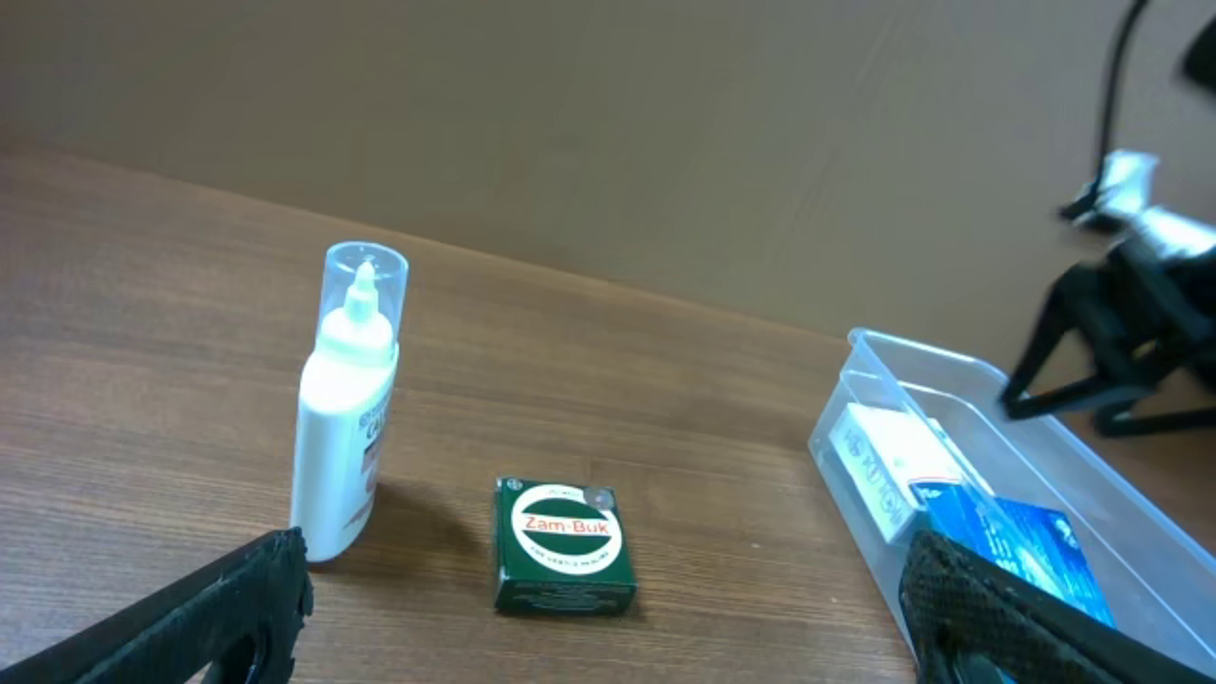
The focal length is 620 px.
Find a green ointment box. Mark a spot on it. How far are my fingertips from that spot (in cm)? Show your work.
Where the fingertips would meet: at (604, 562), depth: about 9.5 cm
Green ointment box: at (559, 531), depth: about 29.4 cm
Forward = object depth - fingertip depth = 29.4 - 9.5 = 19.9 cm
Right of the fingertips: about -2.4 cm
Down from the fingertips: about 5.6 cm
Total distance = sqrt(forward^2 + right^2 + down^2) = sqrt(19.9^2 + (-2.4)^2 + 5.6^2) = 20.8 cm
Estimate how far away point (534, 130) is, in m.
0.558
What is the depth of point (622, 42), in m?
0.525
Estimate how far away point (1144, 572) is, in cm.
34.1
